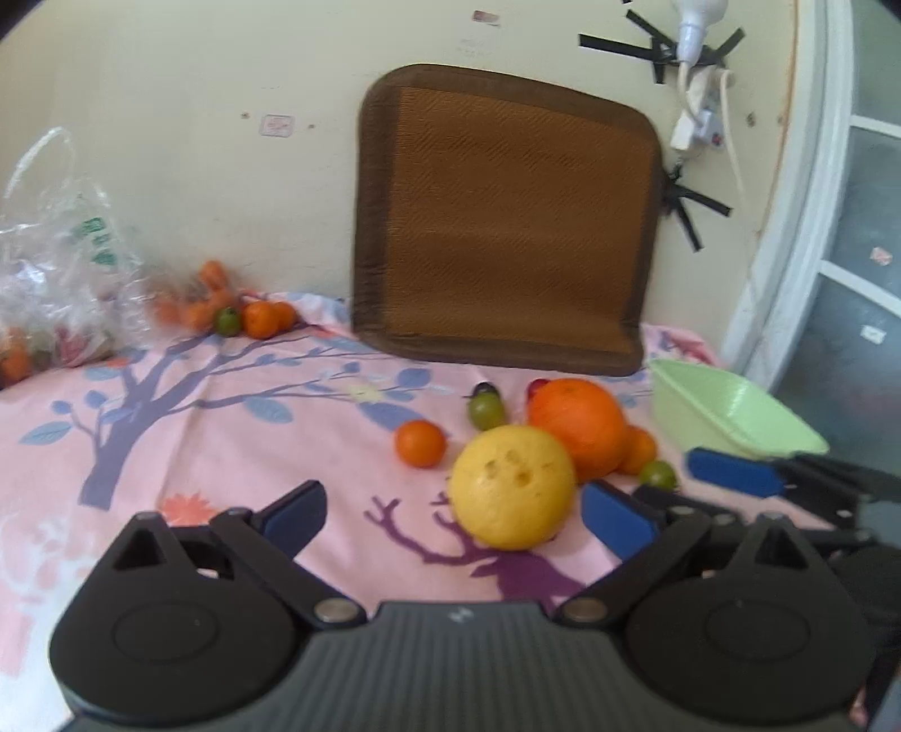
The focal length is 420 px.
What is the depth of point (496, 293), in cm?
48.0
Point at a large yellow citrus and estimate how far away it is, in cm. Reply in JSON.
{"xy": [514, 487], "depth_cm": 18.4}
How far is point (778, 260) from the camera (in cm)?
53.3
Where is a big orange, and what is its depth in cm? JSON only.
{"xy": [578, 428], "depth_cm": 24.7}
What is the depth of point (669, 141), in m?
0.44
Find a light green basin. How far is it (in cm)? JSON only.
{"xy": [732, 409], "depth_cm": 41.6}
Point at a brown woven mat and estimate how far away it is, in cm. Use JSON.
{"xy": [507, 226], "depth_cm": 44.7}
